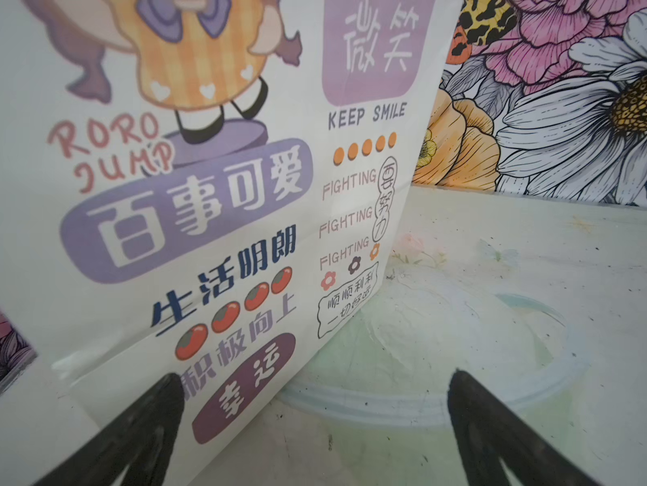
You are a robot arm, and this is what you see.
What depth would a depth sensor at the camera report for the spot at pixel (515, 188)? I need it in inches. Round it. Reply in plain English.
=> Measured from the camera, the spot at pixel (515, 188) is 17 inches away.
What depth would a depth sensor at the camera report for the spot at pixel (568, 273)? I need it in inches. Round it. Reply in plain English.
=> Measured from the camera, the spot at pixel (568, 273) is 12 inches away.
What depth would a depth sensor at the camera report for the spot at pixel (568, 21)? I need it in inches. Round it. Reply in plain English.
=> Measured from the camera, the spot at pixel (568, 21) is 12 inches away.
